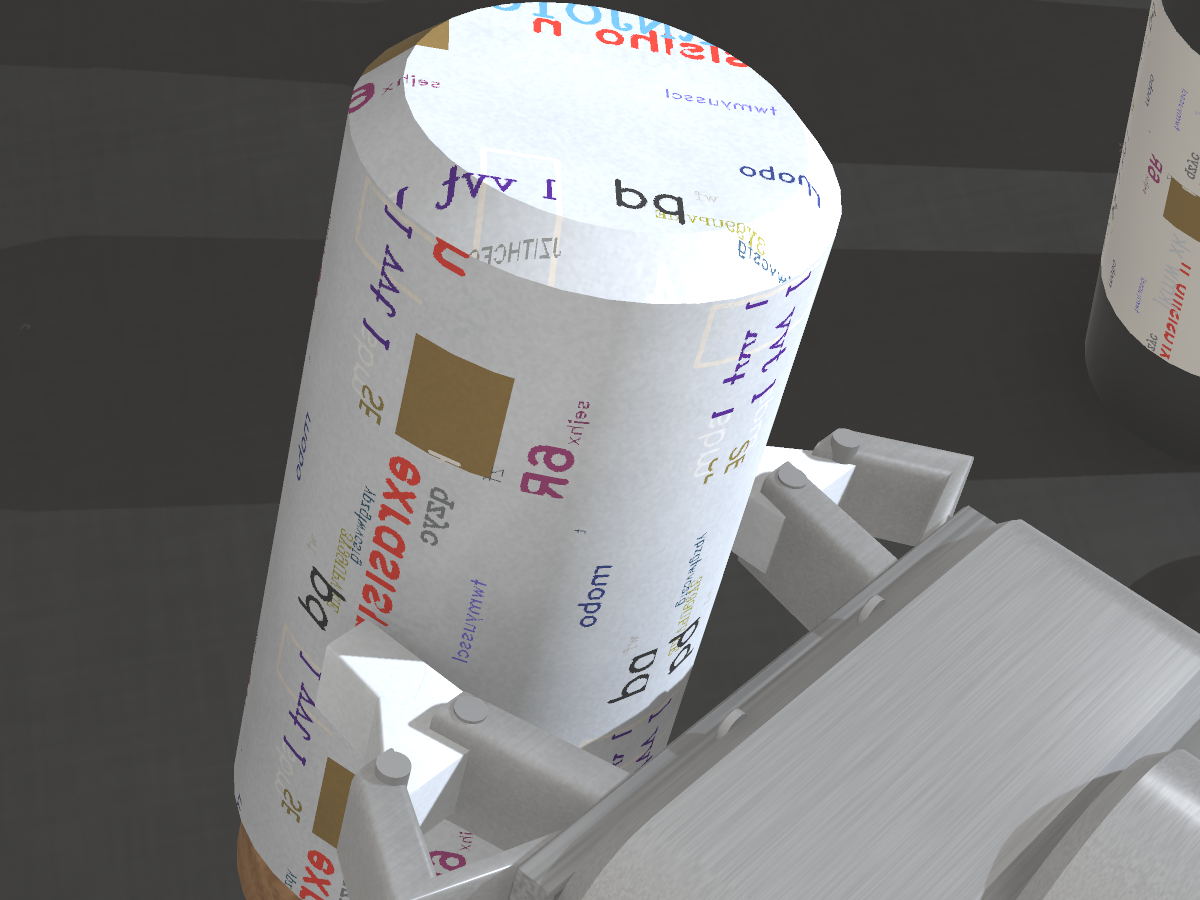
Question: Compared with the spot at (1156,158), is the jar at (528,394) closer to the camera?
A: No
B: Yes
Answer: B

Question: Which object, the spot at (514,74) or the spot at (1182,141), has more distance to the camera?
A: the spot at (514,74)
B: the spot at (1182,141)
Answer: B

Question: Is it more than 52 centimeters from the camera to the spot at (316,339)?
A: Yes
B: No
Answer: B

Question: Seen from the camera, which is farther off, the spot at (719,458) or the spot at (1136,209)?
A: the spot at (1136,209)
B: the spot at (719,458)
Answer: A

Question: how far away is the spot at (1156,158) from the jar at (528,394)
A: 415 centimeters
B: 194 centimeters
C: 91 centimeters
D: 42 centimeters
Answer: D

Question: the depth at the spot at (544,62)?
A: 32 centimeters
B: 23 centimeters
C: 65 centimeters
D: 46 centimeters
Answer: A

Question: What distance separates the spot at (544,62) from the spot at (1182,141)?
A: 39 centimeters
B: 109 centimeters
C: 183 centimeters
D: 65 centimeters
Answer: A

